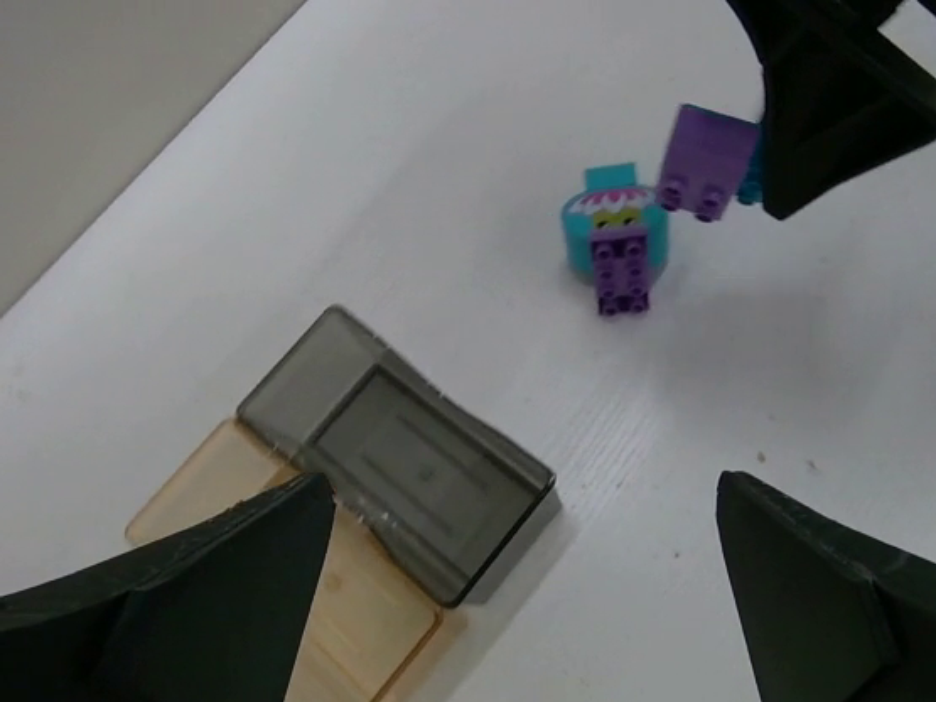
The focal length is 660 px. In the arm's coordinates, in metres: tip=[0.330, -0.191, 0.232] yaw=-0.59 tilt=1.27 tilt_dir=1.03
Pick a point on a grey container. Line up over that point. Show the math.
Grey container: at (407, 458)
Where the gripper would land: (603, 593)
Gap right in the picture ≈ -0.112 m
Gap up in the picture ≈ 0.079 m
Picture right, in the arm's axes = (cos(yaw), sin(yaw)) = (cos(-0.59), sin(-0.59)) = (0.831, -0.556)
Picture up, in the arm's axes = (-sin(yaw), cos(yaw)) = (0.556, 0.831)
Move = gap right × picture right + gap up × picture up = -0.112 × (0.831, -0.556) + 0.079 × (0.556, 0.831) = (-0.049, 0.128) m
Goal = tip + move = (0.330, -0.191) + (-0.049, 0.128) = (0.281, -0.063) m
Distance to move = √((-0.049)² + 0.128²) = 0.137 m
Lined up before moving (within 0.02 m)? 0.137 ≥ 0.02, so no
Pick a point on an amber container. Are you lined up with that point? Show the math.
Amber container: at (358, 626)
Where the gripper would land: (603, 593)
Gap right in the picture ≈ -0.135 m
Gap up in the picture ≈ -0.016 m
Picture right, in the arm's axes = (cos(yaw), sin(yaw)) = (cos(-0.59), sin(-0.59)) = (0.831, -0.556)
Picture up, in the arm's axes = (-sin(yaw), cos(yaw)) = (0.556, 0.831)
Move = gap right × picture right + gap up × picture up = -0.135 × (0.831, -0.556) + (-0.016) × (0.556, 0.831) = (-0.121, 0.062) m
Goal = tip + move = (0.330, -0.191) + (-0.121, 0.062) = (0.209, -0.129) m
Distance to move = √((-0.121)² + 0.062²) = 0.136 m
Lined up (within 0.02 m)? 0.136 ≥ 0.02, so no
